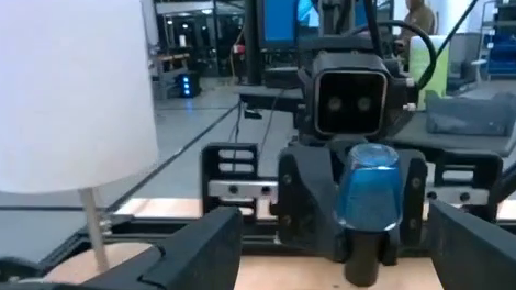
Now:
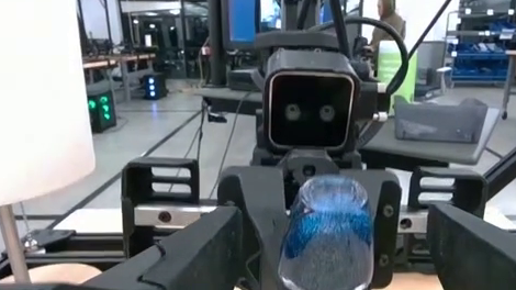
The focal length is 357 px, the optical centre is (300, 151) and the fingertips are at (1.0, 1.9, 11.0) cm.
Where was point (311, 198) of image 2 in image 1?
[359, 157]
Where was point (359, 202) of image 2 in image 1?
[392, 161]
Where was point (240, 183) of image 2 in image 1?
[296, 160]
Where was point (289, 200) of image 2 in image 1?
[336, 174]
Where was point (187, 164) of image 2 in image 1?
[249, 147]
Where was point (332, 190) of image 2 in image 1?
[372, 153]
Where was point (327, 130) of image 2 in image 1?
[364, 118]
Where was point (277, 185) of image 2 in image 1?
[325, 162]
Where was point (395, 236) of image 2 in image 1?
[422, 204]
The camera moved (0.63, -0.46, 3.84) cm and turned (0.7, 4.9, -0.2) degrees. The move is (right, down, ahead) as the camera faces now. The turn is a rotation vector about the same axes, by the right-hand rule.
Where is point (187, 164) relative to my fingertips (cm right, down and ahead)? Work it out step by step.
In image 1: (249, 147)
Lens distortion: small
Without the rotation = (249, 147) rotated by (-0.7, -4.9, 0.2) degrees = (217, 151)
Parallax in x = 217 − 187 = 30 px
Pixels from centre = 217 − 300 = -83 px
Depth = (focal length × move right − pixels from centre × move ahead) / parallax = (357 × 0.63 − (-83) × 3.84) / 30 = (224.91 − (-318.72)) / 30 = 543.63 / 30 = 18.1 cm
Right of the camera = (x − centre x) × depth / focal length = (187 − 300) × 18.1 / 357 = -5.7 cm
Down from the camera = (y − centre y) × depth / focal length = (164 − 151) × 18.1 / 357 = 0.7 cm
From the fingertips = (right, down, depth) − fingertips = (-5.7, 0.7, 18.1) − (1.0, 1.9, 11.0) = (-6.7, -1.2, 7.1) cm
Is that point where the fingertips would close? no
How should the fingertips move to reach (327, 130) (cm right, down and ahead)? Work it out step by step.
In image 1: (364, 118)
Lens distortion: small
Without the rotation = (364, 118) rotated by (-0.7, -4.9, 0.2) degrees = (333, 123)
Parallax in y = 123 − 130 = -7 px, too small to triangulate
Estimated depth ≈ 19.7 cm
Right of the camera = (x − centre x) × depth / focal length = (327 − 300) × 19.7 / 357 = 1.5 cm
Down from the camera = (y − centre y) × depth / focal length = (130 − 151) × 19.7 / 357 = -1.2 cm
From the fingertips = (right, down, depth) − fingertips = (1.5, -1.2, 19.7) − (1.0, 1.9, 11.0) = (0.5, -3.1, 8.7) cm
Is that point where the fingertips would close? no
